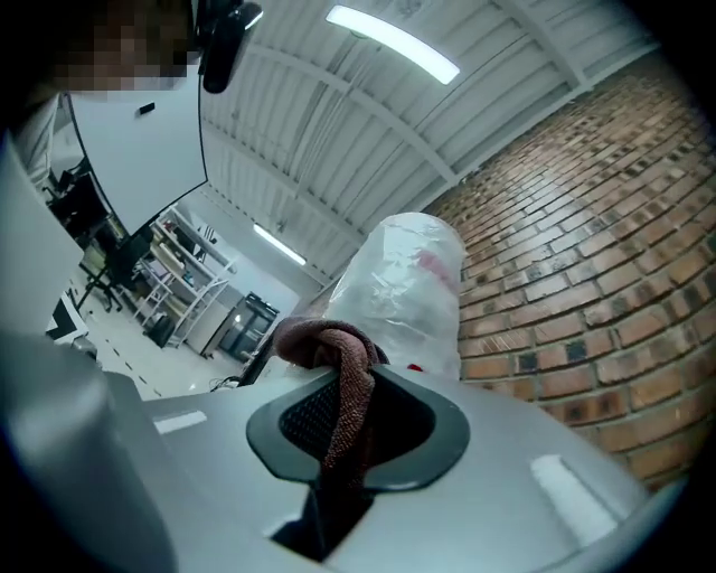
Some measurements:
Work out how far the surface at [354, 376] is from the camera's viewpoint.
8.5 cm.
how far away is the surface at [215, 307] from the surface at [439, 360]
464.4 cm.
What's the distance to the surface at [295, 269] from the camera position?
405.2 cm.
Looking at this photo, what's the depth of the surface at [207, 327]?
303.2 cm.
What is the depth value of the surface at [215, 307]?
322.1 cm.
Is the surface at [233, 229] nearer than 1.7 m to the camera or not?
No.
